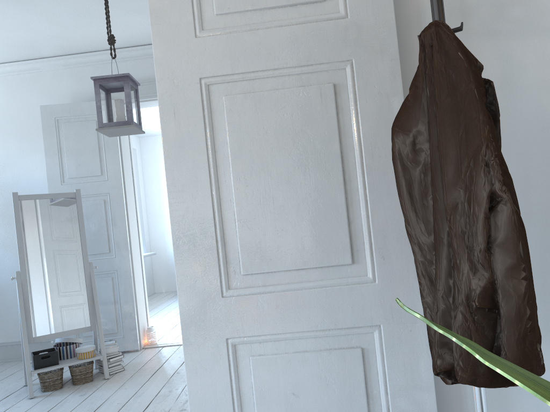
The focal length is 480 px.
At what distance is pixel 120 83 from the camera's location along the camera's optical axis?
2801 mm

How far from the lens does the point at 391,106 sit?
4.18 ft

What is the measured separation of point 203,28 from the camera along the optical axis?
1315mm

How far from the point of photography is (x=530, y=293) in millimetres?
842

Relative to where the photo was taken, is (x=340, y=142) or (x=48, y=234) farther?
(x=48, y=234)

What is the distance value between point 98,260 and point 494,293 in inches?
160

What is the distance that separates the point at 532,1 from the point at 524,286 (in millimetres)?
925

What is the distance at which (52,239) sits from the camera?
12.2 feet

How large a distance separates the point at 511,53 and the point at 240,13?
2.51 ft

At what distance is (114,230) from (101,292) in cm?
58

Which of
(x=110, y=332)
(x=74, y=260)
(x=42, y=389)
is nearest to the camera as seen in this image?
(x=42, y=389)

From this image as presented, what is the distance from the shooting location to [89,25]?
12.7 feet

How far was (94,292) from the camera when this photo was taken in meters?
3.77

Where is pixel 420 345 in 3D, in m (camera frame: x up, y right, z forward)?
(-0.35, 0.39, 1.27)

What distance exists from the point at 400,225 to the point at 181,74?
724 mm

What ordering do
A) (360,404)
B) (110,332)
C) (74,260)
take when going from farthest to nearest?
(110,332) → (74,260) → (360,404)

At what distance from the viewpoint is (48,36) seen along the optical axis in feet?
13.1

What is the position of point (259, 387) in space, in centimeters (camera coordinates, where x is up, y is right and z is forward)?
(-47, -4, 129)

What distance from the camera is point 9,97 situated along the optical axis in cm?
458

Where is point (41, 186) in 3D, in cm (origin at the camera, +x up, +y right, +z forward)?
(27, -224, 455)

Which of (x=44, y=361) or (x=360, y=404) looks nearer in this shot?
(x=360, y=404)

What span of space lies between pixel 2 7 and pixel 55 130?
1.17m
